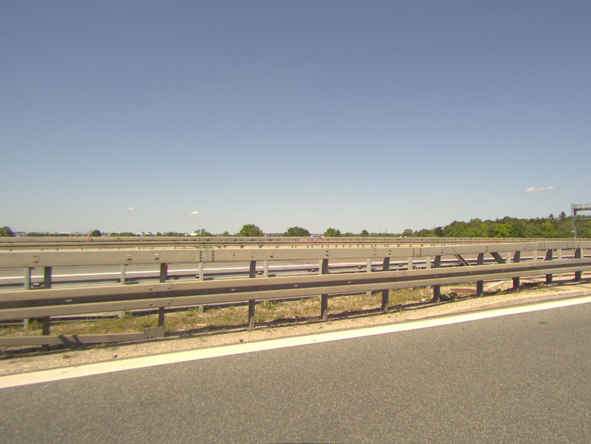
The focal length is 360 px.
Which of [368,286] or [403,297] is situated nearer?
[368,286]

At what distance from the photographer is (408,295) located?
8.09m

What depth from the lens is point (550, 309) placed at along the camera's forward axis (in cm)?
656

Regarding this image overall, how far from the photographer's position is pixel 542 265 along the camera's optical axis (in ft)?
27.6

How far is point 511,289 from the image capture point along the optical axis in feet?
26.0

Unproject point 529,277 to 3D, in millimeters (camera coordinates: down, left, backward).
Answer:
(1411, -6180, -9401)

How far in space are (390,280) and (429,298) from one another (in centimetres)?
184

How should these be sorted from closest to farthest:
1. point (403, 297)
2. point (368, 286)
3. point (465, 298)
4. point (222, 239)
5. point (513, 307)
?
point (368, 286) < point (513, 307) < point (465, 298) < point (403, 297) < point (222, 239)

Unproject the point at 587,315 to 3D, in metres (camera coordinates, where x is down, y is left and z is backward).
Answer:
(1.56, -5.06, -6.14)

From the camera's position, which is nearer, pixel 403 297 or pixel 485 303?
pixel 485 303

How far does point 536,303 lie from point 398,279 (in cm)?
298

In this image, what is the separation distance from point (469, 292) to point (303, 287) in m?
4.70

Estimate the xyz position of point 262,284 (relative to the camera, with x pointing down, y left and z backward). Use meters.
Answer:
(0.89, 0.48, -5.45)

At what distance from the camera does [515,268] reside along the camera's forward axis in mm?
7980

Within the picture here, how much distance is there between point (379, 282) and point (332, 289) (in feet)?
3.27

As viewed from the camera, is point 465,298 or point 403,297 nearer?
point 465,298

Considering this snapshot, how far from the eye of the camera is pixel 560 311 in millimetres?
6278

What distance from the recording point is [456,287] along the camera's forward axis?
29.7 ft

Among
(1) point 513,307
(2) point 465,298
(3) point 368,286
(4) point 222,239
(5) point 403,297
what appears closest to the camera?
(3) point 368,286

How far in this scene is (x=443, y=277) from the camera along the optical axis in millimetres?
6944

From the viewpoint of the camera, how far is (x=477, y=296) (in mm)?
7307

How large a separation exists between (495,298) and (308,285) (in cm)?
391

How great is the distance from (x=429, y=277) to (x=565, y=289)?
12.3ft
